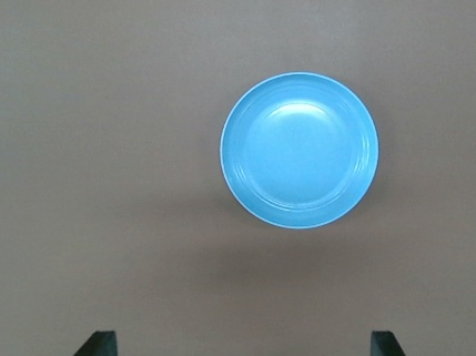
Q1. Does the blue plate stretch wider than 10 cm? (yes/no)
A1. Yes.

